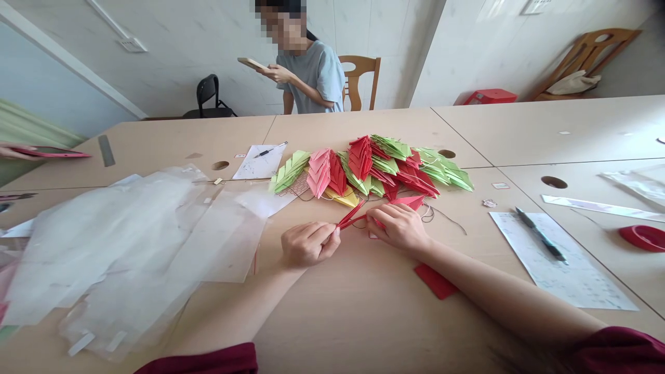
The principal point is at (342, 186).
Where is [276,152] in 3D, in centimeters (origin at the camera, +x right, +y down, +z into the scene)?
(-22.0, -15.1, 54.6)

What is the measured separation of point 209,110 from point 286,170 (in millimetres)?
1811

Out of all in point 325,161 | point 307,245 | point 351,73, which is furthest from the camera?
point 351,73

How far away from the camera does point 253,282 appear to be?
273 mm

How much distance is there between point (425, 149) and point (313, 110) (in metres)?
0.756

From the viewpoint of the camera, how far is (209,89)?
129.5cm

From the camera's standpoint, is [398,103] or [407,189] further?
[398,103]

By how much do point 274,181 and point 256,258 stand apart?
226 mm

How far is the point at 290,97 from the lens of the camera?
3.397 ft

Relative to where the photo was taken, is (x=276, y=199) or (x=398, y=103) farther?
(x=398, y=103)

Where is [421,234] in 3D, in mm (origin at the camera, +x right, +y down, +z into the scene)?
(131, 106, 273)

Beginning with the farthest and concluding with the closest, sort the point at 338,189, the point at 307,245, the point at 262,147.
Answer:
the point at 262,147 → the point at 338,189 → the point at 307,245

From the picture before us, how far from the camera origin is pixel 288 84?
0.931 m

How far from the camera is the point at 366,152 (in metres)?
0.400

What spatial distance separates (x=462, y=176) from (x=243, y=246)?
546mm

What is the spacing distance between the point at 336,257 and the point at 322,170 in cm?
25.7

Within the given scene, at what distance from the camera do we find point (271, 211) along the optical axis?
1.233 feet

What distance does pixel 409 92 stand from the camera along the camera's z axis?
1.526 m

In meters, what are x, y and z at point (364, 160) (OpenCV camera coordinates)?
(0.050, -0.082, 0.386)

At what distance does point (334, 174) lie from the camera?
0.419 meters

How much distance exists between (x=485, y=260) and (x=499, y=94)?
2.079 meters

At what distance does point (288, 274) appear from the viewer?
25.6 centimetres

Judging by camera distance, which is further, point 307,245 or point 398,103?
point 398,103
